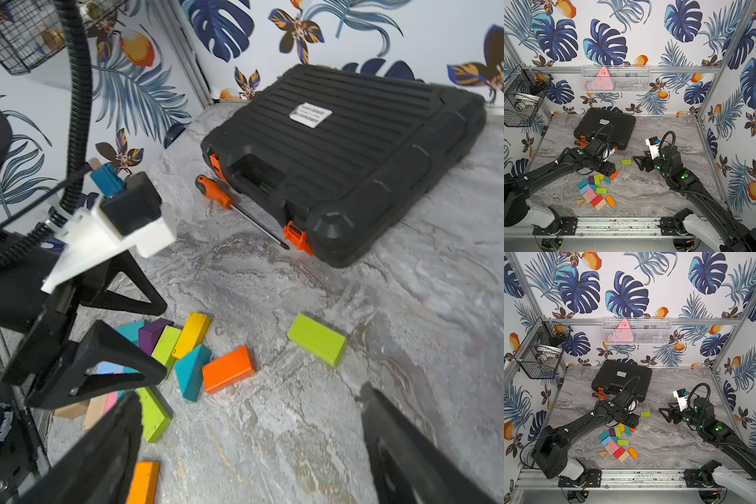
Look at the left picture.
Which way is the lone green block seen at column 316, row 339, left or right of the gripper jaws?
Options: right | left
right

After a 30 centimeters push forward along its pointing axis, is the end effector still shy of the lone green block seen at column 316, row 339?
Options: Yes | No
No

